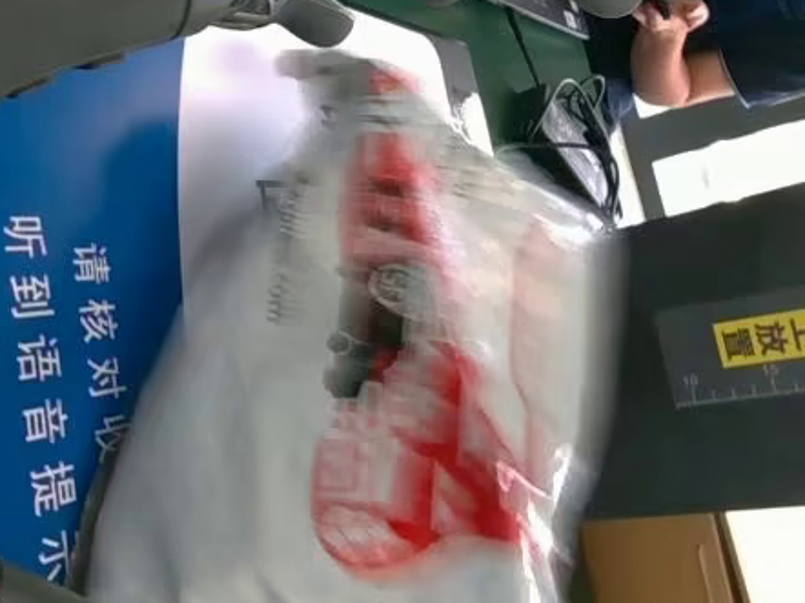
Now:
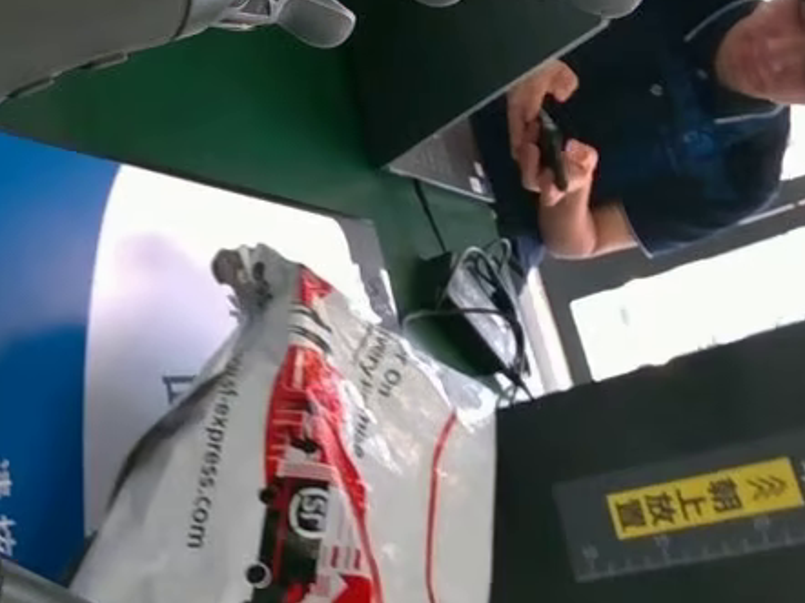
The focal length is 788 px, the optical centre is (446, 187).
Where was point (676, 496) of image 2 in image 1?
[790, 326]
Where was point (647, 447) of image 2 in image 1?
[761, 275]
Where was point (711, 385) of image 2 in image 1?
out of view
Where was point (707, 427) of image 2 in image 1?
out of view
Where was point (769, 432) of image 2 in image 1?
out of view
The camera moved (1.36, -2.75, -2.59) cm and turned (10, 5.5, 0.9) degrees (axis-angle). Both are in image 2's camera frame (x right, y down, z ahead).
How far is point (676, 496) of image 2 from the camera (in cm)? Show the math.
Match in image 1: (790, 326)
Lens distortion: small
Corrected for the turn = (790, 326) rotated by (-10, -5.5, -0.9) degrees = (720, 461)
Shift in x = 720 - 676 = 44 px
Pixels from centre = 720 - 446 = 274 px
Depth = (focal length * move right - pixels from centre * move ahead) / shift = (788 * 1.36 - 274 * (-2.59)) / 44 = (1071.68 - (-709.66)) / 44 = 1781.34 / 44 = 40.5 cm
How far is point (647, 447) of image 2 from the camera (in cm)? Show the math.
Match in image 1: (761, 275)
Lens distortion: small
Corrected for the turn = (761, 275) rotated by (-10, -5.5, -0.9) degrees = (688, 409)
Shift in x = 688 - 647 = 41 px
Pixels from centre = 688 - 446 = 242 px
Depth = (focal length * move right - pixels from centre * move ahead) / shift = (788 * 1.36 - 242 * (-2.59)) / 41 = (1071.68 - (-626.78)) / 41 = 1698.46 / 41 = 41.4 cm
